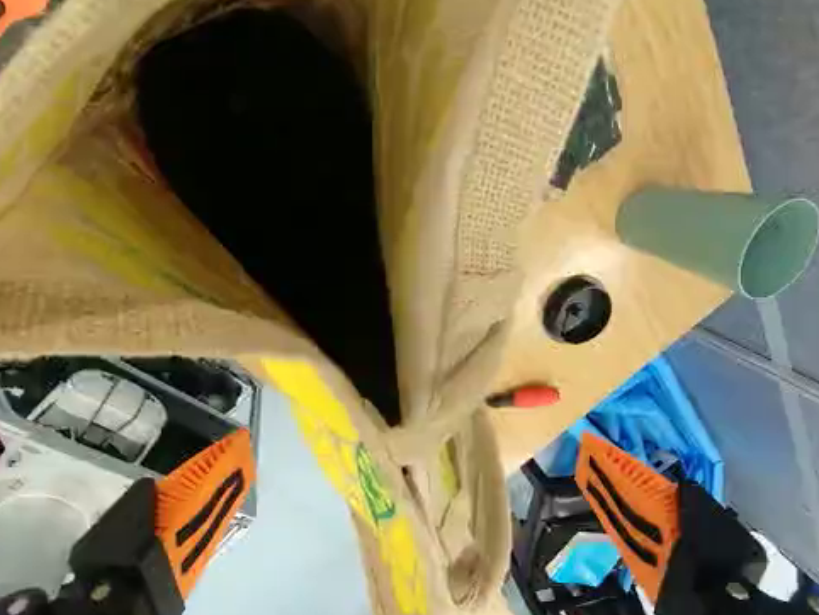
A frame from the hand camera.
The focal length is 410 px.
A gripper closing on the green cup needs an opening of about 8.1 centimeters.
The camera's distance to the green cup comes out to 33.1 centimeters.
